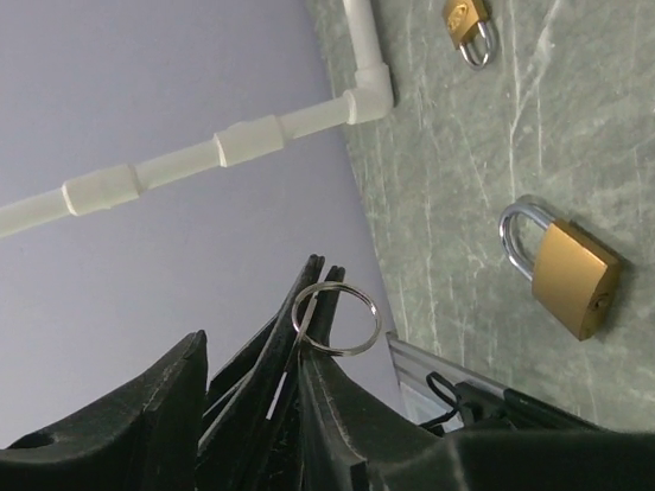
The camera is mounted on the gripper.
Input: To slide the silver shackle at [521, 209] toward the centre of the photo, which side of it should you push on, right or left?
Output: Right
Input: In the camera's view, which direction should the gripper travel to reach the silver shackle, right or left?
Output: Right
